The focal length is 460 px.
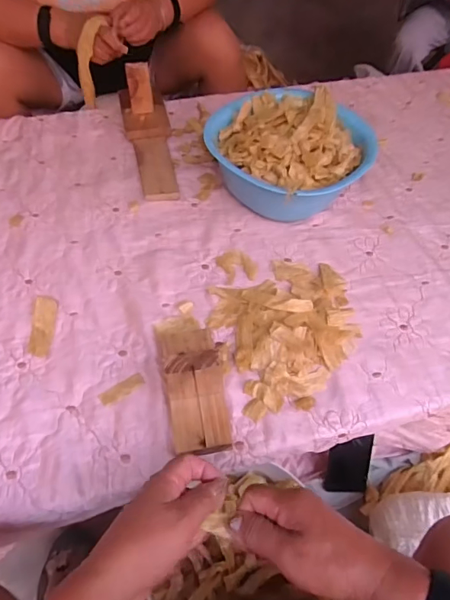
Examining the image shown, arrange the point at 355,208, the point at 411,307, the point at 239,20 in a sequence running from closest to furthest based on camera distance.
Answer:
1. the point at 411,307
2. the point at 355,208
3. the point at 239,20

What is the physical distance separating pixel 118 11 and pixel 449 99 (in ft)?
2.375

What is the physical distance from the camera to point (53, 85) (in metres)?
1.029

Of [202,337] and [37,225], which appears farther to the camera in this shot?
[37,225]

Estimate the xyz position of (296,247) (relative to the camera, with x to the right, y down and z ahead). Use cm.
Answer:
(11.7, -8.6, 74.9)

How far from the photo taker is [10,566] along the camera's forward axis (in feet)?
2.543

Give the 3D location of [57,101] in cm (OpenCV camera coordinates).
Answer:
(-38.8, -46.1, 105.8)

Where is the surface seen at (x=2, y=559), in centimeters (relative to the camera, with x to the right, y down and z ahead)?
(-37.7, 44.0, 77.4)

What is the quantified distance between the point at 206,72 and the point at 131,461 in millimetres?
887

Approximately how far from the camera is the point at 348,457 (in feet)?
2.834

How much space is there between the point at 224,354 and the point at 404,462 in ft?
1.645

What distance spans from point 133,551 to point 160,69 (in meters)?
1.054

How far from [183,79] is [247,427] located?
88.4 cm

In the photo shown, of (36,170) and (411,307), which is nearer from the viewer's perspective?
(411,307)

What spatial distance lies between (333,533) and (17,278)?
0.562 m

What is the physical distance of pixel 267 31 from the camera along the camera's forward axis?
1999 mm

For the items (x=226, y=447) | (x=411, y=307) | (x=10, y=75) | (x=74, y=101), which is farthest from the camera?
(x=74, y=101)

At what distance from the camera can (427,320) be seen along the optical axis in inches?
26.42

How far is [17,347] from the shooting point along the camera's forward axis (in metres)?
0.618

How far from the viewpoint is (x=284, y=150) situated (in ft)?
2.368

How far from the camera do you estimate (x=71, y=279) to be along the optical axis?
0.692 meters

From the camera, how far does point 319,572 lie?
339 millimetres
